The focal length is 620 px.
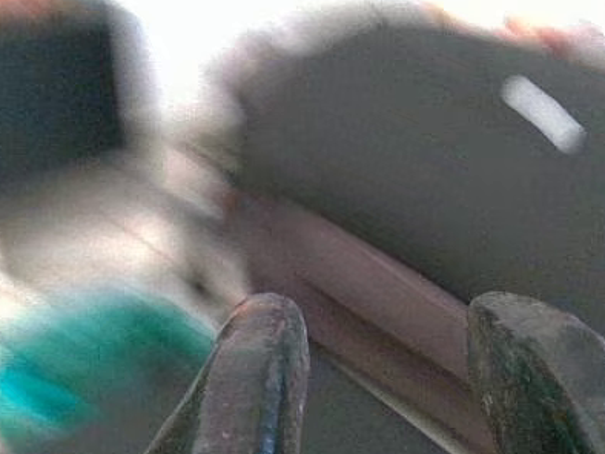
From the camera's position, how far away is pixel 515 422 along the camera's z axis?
7.8 centimetres

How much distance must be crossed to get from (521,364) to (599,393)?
0.038 ft

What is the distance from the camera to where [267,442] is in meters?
0.063

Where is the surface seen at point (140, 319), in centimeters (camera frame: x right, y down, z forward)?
(-22.7, 13.2, 87.4)

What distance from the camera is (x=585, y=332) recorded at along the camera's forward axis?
7.5 centimetres

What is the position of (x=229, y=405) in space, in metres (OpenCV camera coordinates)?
(-0.008, 0.019, 0.066)

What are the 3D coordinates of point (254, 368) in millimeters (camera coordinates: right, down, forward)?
(-6, 17, 72)

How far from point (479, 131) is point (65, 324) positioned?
68.3 cm

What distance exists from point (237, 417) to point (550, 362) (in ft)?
0.117

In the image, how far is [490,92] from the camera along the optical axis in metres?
0.434

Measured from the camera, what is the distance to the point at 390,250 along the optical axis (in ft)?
1.538

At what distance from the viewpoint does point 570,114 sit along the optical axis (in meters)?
0.399

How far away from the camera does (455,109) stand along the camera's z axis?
445 millimetres

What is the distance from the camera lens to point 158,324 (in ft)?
2.838

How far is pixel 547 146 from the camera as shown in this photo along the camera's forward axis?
0.402 metres
